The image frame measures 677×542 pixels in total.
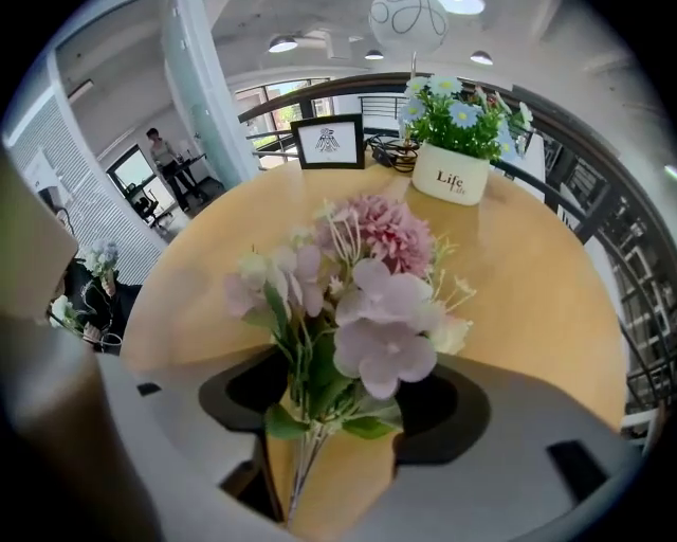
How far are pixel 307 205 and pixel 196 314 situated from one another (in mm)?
205

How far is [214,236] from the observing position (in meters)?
0.220

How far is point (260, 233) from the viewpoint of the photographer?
20.5 centimetres

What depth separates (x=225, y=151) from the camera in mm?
972

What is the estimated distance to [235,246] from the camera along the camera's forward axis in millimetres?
196

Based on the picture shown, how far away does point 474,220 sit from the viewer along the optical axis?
0.175 metres

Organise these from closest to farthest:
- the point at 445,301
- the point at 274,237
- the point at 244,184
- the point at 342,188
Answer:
the point at 445,301, the point at 274,237, the point at 342,188, the point at 244,184

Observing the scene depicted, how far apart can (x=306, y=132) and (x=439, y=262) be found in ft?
1.116

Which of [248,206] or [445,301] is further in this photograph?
[248,206]

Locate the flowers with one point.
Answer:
[369,297]

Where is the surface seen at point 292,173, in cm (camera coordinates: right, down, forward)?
(-11.0, -22.5, 33.2)

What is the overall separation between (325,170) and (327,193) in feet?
0.348

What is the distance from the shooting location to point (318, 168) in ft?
1.062

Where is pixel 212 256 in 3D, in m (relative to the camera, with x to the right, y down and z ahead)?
(-0.180, -0.018, 0.191)

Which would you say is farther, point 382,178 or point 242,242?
point 382,178

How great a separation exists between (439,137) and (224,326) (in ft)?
1.032

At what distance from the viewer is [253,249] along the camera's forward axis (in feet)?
0.608

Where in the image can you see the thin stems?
(299, 466)

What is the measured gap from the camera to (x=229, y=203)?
288mm
